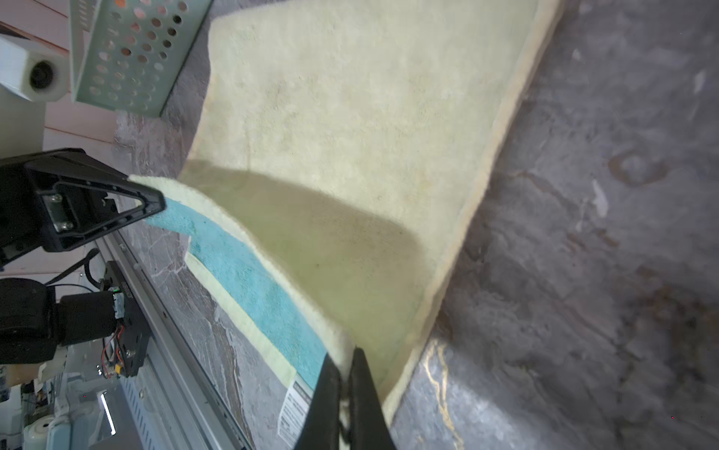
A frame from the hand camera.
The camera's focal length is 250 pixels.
The camera sees the surface at (594, 376) at a depth of 4 inches.
Between the surface at (555, 234) and the surface at (246, 350), the lens is nearest to the surface at (555, 234).
From where the picture was taken, the surface at (454, 45) is about 5 inches away.
Measured from the camera, the farther of the surface at (205, 424) and the surface at (610, 143) is the surface at (205, 424).
The estimated depth of the surface at (559, 214) from the camera is 4 inches.
distance from the surface at (559, 214) to the surface at (454, 45) is roughly 3 inches
